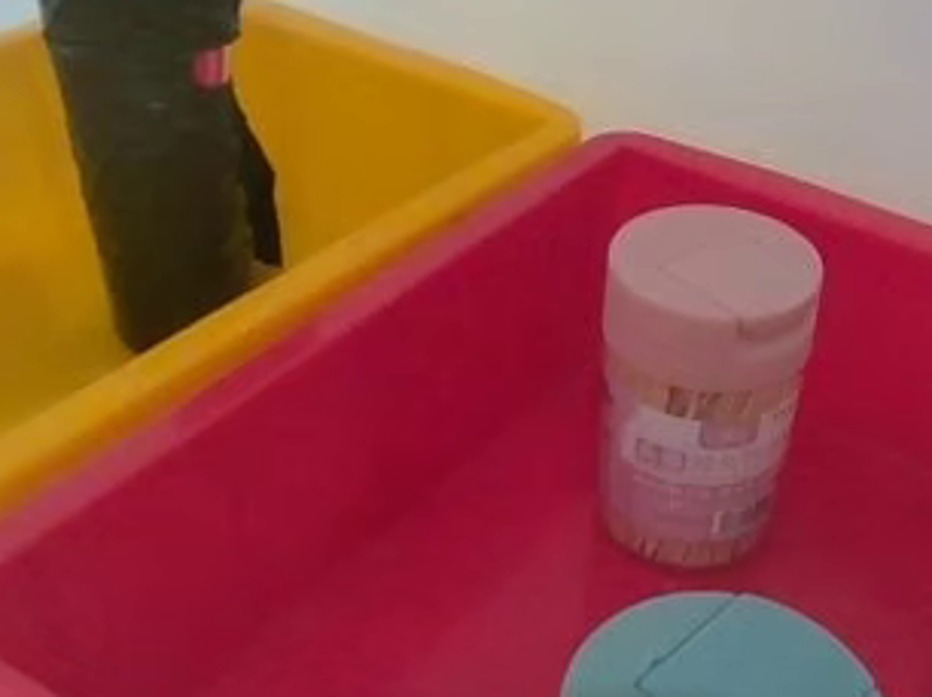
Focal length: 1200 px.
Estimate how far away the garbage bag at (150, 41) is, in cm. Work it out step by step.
Physical size ≈ 4.7 cm
Opposite edges: (53, 57), (239, 27)
Size in the image = √((239 - 53)² + (57 - 27)²) = 188 px
Distance = focal length × physical size / size in the image = 1200 × 4.7 / 188 = 30.0 cm
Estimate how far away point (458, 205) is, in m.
0.308
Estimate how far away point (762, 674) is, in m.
0.181
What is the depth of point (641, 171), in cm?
33.9
